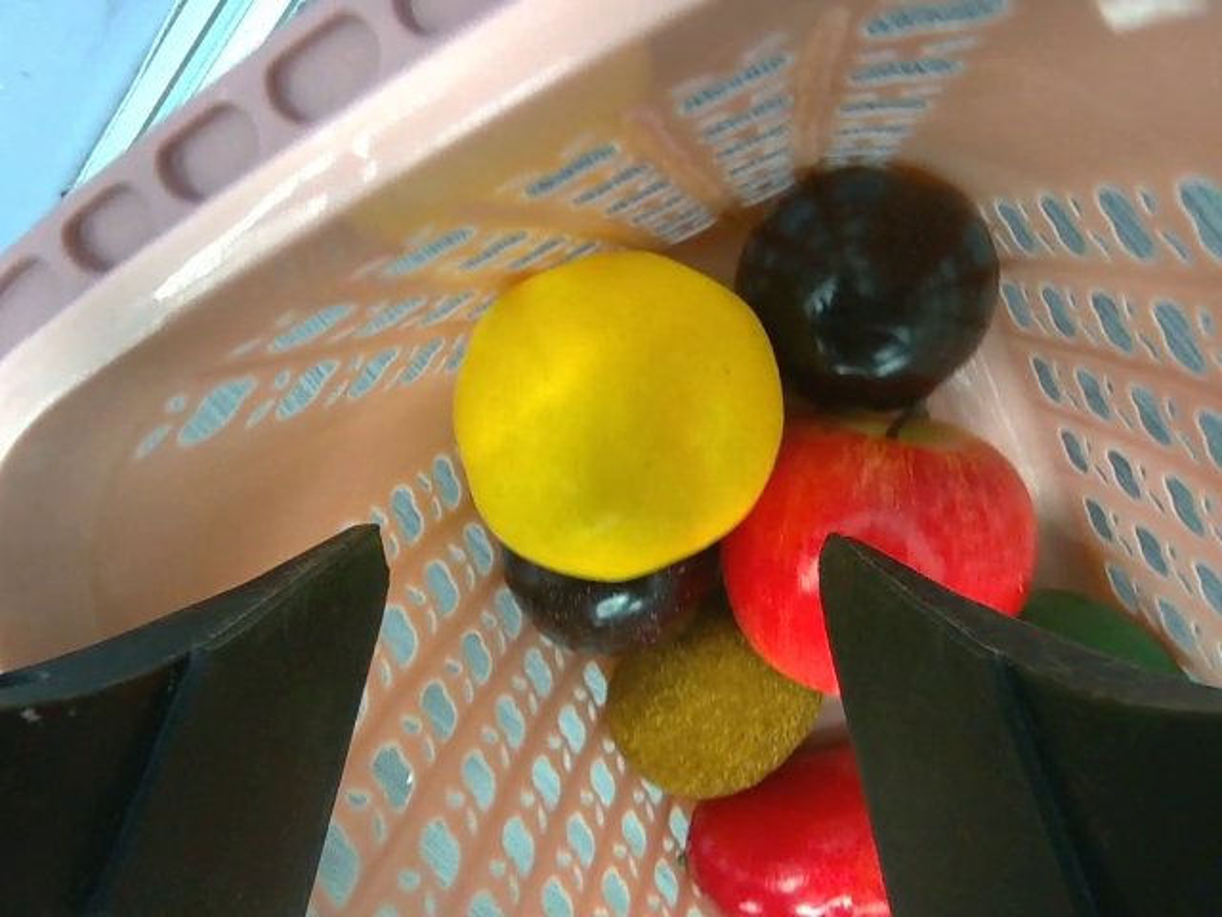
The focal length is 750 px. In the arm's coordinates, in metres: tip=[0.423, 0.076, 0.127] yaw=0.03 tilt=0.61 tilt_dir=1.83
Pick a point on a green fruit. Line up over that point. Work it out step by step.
Green fruit: at (1096, 625)
Where the gripper would land: (600, 546)
Gap right in the picture ≈ 0.122 m
Gap up in the picture ≈ -0.035 m
Picture right, in the arm's axes = (cos(yaw), sin(yaw)) = (cos(0.03), sin(0.03)) = (1.000, 0.030)
Picture up, in the arm's axes = (-sin(yaw), cos(yaw)) = (-0.030, 1.000)
Move = gap right × picture right + gap up × picture up = 0.122 × (1.000, 0.030) + (-0.035) × (-0.030, 1.000) = (0.123, -0.031) m
Target = tip + move = (0.423, 0.076) + (0.123, -0.031) = (0.546, 0.045) m
Length of the move = √(0.123² + (-0.031)²) = 0.127 m
Lined up to begin with (within 0.02 m)? 0.127 ≥ 0.02, so no
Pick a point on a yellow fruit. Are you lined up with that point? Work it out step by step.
Yellow fruit: at (617, 392)
Where the gripper would land: (600, 546)
Gap right in the picture ≈ 0.003 m
Gap up in the picture ≈ 0.032 m
Picture right, in the arm's axes = (cos(yaw), sin(yaw)) = (cos(0.03), sin(0.03)) = (1.000, 0.030)
Picture up, in the arm's axes = (-sin(yaw), cos(yaw)) = (-0.030, 1.000)
Move = gap right × picture right + gap up × picture up = 0.003 × (1.000, 0.030) + 0.032 × (-0.030, 1.000) = (0.002, 0.032) m
Target = tip + move = (0.423, 0.076) + (0.002, 0.032) = (0.425, 0.108) m
Length of the move = √(0.002² + 0.032²) = 0.032 m
Lined up (within 0.02 m)? 0.032 ≥ 0.02, so no
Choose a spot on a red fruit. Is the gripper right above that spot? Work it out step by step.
Red fruit: at (927, 495)
Where the gripper would land: (600, 546)
Gap right in the picture ≈ 0.068 m
Gap up in the picture ≈ 0.006 m
Picture right, in the arm's axes = (cos(yaw), sin(yaw)) = (cos(0.03), sin(0.03)) = (1.000, 0.030)
Picture up, in the arm's axes = (-sin(yaw), cos(yaw)) = (-0.030, 1.000)
Move = gap right × picture right + gap up × picture up = 0.068 × (1.000, 0.030) + 0.006 × (-0.030, 1.000) = (0.068, 0.008) m
Target = tip + move = (0.423, 0.076) + (0.068, 0.008) = (0.491, 0.084) m
Length of the move = √(0.068² + 0.008²) = 0.068 m
Lined up (within 0.02 m)? 0.068 ≥ 0.02, so no
